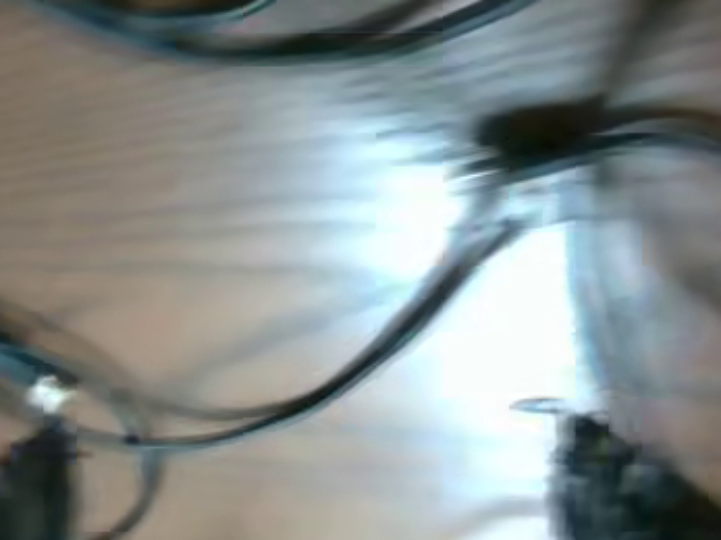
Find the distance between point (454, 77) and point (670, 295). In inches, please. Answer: The vector from point (454, 77) to point (670, 295) has a length of 2.9 in.
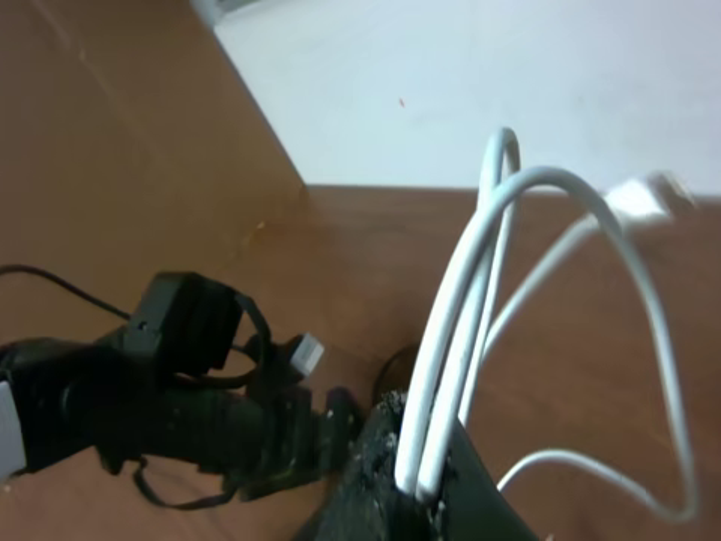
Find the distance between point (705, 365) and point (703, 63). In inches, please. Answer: The vector from point (705, 365) to point (703, 63) has a length of 12.3 in.
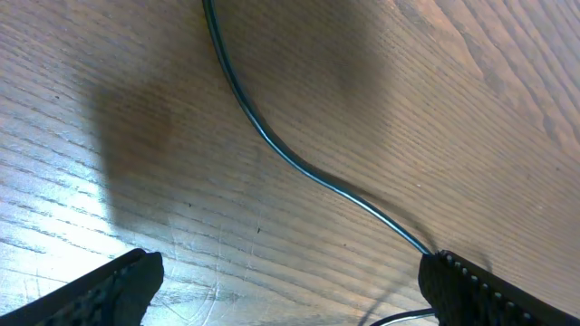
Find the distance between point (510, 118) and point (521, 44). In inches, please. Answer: The vector from point (510, 118) to point (521, 44) has a length of 2.0 in.
